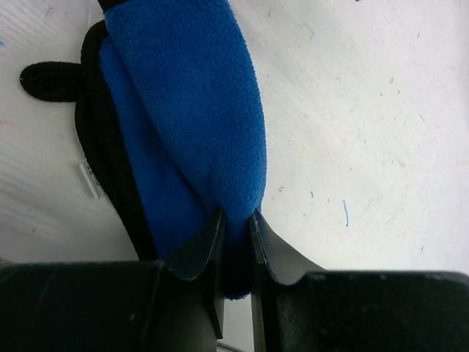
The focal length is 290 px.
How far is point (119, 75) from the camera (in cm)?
14.8
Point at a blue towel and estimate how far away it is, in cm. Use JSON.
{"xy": [181, 49], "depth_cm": 13.8}
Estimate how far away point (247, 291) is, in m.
0.14
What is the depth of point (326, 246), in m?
0.24
